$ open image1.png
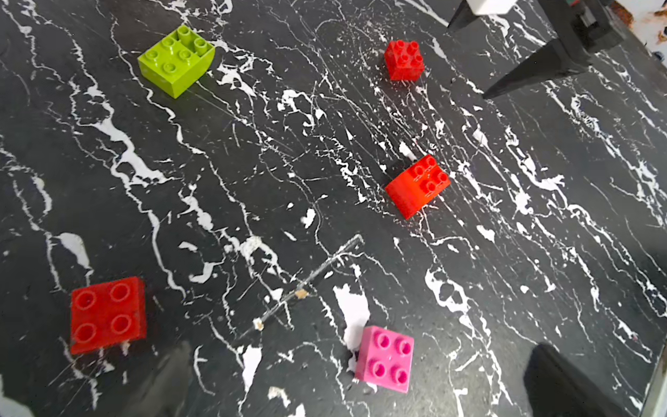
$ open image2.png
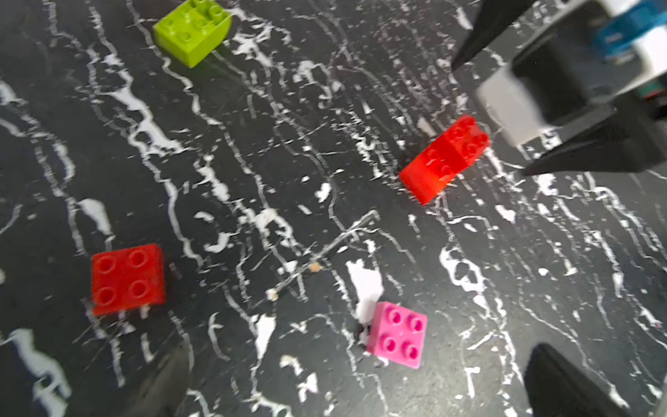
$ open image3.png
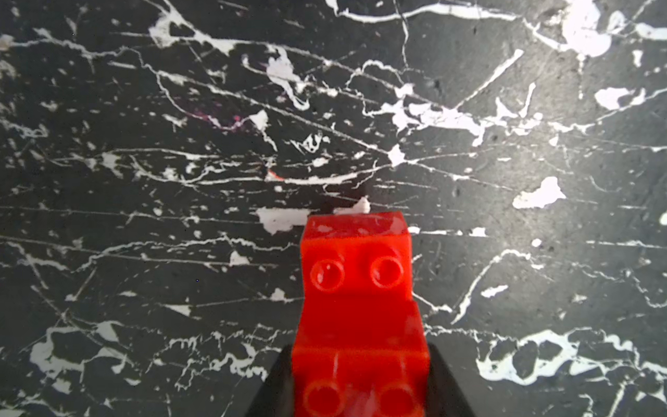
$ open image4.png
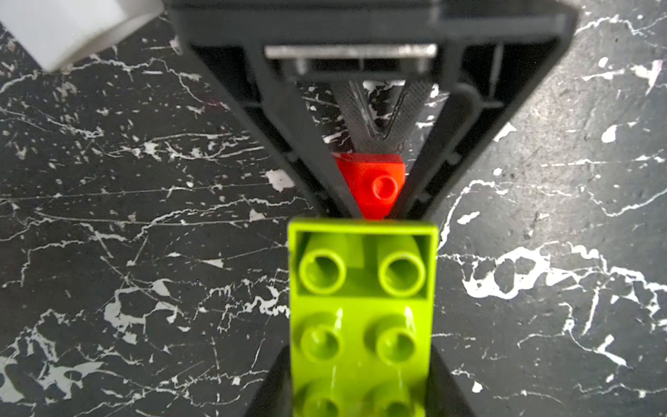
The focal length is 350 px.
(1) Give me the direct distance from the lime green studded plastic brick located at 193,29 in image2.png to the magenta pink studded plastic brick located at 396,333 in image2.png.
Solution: 10.0in
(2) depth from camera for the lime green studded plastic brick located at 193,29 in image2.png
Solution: 10.3in
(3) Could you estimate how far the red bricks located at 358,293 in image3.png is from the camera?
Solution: 3.6in
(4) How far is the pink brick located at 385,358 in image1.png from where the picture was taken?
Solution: 9.5in
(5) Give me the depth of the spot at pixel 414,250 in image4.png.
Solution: 3.1in
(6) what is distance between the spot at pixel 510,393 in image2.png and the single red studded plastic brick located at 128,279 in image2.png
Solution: 10.6in
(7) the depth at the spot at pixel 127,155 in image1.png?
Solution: 10.2in
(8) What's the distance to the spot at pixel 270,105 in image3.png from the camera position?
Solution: 4.9in
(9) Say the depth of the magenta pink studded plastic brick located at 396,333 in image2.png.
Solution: 9.4in
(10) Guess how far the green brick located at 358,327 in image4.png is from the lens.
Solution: 3.3in
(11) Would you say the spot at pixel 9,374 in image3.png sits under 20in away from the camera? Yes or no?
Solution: Yes
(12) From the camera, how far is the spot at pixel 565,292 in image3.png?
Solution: 5.6in
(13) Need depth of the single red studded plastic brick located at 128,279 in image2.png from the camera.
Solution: 8.5in
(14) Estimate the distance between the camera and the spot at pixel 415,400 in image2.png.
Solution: 9.9in
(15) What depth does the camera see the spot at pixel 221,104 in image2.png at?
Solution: 10.7in
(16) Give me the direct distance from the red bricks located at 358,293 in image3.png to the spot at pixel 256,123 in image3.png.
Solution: 2.8in
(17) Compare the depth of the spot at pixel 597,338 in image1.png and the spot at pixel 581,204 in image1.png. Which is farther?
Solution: The spot at pixel 581,204 in image1.png
